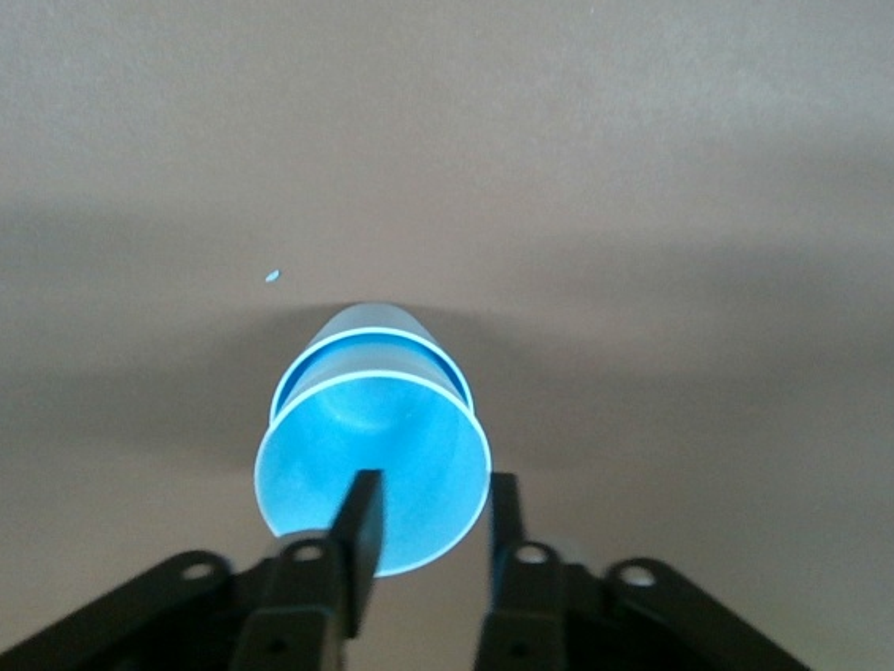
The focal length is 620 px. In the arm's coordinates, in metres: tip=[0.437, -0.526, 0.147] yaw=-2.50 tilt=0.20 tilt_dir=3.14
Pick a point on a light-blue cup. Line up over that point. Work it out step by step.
Light-blue cup: pixel (371, 398)
Spot straight below the gripper: (407, 378)
Offset right in the image ~ -0.017 m
Offset up in the image ~ -0.009 m
Image right, in the arm's axes = (cos(yaw), sin(yaw)) = (cos(-2.50), sin(-2.50)) = (-0.801, -0.598)
Image up, in the arm's axes = (-sin(yaw), cos(yaw)) = (0.598, -0.801)
Move = offset right * image right + offset up * image up = -0.017 * (-0.801, -0.598) + (-0.009) * (0.598, -0.801) = (0.008, 0.017) m
Goal = tip + move = (0.437, -0.526) + (0.008, 0.017) = (0.445, -0.509) m
Length of the move = sqrt(0.008**2 + 0.017**2) = 0.019 m
Lined up before moving (within 0.02 m)? 0.019 < 0.02, so yes
